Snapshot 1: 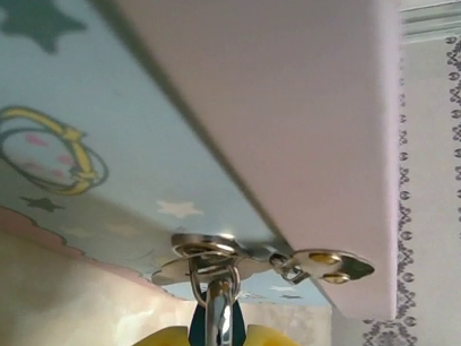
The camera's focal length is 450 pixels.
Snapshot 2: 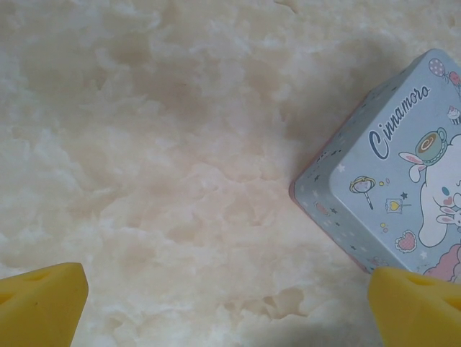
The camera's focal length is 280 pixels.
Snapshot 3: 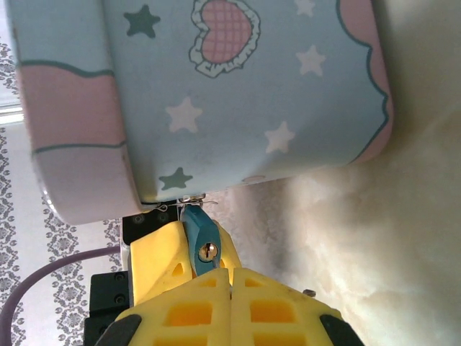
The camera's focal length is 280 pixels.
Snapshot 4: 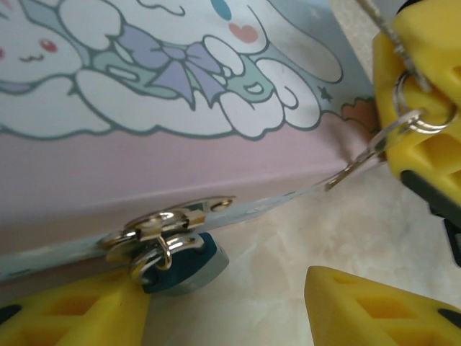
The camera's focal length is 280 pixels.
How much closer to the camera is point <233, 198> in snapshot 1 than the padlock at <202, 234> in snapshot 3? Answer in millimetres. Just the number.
47
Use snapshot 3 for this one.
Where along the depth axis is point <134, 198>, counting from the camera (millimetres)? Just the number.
66
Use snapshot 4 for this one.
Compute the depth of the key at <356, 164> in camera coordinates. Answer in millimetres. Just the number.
77
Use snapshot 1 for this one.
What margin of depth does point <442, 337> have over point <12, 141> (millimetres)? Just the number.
539
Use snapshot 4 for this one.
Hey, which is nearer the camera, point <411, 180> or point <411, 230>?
point <411, 180>
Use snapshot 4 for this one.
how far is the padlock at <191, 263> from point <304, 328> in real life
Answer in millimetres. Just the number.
84
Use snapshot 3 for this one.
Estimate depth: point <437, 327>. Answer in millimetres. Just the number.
72
